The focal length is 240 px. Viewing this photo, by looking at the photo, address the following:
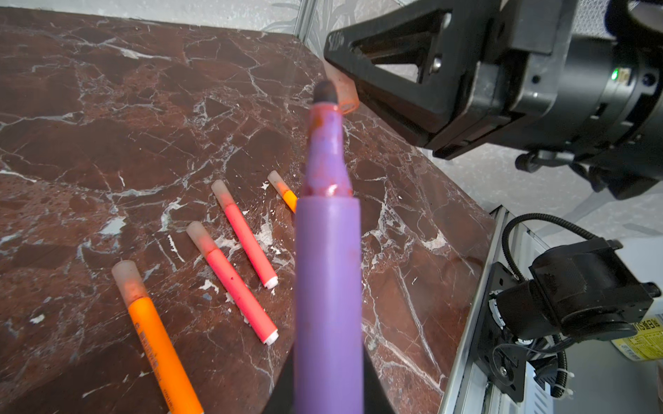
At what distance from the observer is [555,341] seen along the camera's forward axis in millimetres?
357

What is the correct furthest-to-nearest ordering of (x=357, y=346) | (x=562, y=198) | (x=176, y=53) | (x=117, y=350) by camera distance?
(x=562, y=198), (x=176, y=53), (x=117, y=350), (x=357, y=346)

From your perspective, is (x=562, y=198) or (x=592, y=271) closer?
(x=592, y=271)

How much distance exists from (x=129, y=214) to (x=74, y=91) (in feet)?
0.60

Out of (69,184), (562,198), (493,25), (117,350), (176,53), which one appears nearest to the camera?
(493,25)

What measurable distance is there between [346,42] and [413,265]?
294 mm

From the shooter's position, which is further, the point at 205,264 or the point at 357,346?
the point at 205,264

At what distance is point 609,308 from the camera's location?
22.6cm

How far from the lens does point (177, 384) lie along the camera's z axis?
0.17 m

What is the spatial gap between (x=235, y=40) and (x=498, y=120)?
23.20 inches

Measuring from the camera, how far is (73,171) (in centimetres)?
23.1

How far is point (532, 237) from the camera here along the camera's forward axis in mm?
548

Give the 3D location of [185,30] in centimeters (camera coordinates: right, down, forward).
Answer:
(-28.5, -32.3, 45.9)

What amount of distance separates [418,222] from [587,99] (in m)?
0.31

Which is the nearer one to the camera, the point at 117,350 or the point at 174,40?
the point at 117,350

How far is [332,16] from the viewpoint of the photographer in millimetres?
662

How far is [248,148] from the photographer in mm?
346

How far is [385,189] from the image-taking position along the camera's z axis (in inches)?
16.86

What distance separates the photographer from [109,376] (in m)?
0.17

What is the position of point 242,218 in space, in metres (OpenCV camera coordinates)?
(-0.100, 0.012, 0.264)

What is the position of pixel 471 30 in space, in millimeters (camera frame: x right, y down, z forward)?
(67, -79, 113)

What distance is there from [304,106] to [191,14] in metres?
0.31

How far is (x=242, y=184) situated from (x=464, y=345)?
345mm
